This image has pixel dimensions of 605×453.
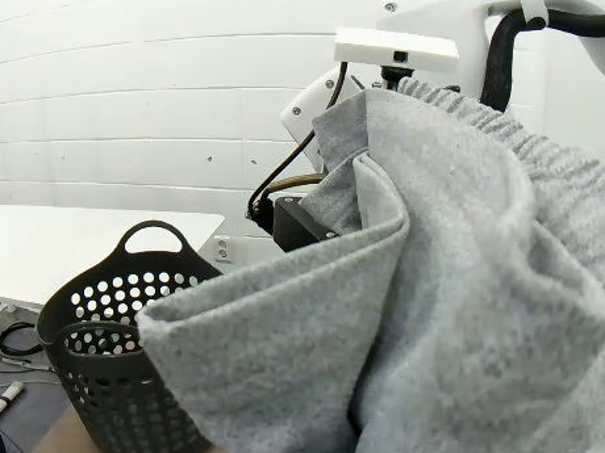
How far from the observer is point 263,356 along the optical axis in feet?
0.242

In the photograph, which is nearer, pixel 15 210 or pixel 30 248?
pixel 30 248

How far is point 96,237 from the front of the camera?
3.959ft

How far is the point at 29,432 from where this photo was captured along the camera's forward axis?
1.606m

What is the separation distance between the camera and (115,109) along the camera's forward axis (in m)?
1.780

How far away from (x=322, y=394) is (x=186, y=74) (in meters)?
1.788

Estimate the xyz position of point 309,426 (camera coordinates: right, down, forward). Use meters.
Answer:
(0.001, 0.035, 0.078)

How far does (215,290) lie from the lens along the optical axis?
0.074 metres

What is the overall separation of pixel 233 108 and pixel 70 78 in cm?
73.2

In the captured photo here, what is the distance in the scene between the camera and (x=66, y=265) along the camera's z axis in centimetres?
104.3

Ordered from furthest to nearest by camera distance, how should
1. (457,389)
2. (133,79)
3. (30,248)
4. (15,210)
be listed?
1. (133,79)
2. (15,210)
3. (30,248)
4. (457,389)

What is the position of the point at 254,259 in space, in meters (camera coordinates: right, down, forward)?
(-0.191, 0.130, 1.889)

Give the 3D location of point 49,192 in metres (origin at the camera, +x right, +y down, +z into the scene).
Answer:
(-1.145, -0.169, 1.950)

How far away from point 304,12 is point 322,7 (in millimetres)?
68

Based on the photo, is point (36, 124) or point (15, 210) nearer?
point (15, 210)

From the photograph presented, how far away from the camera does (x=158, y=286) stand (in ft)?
2.073

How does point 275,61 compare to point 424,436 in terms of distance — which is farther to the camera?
point 275,61

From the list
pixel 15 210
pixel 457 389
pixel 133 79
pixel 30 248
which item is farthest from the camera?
pixel 133 79

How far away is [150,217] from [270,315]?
4.471 feet

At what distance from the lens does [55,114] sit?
182.2 centimetres

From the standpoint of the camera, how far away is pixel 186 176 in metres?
1.821

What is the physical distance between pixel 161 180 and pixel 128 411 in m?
1.484

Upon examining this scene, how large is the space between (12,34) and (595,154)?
2.453 m
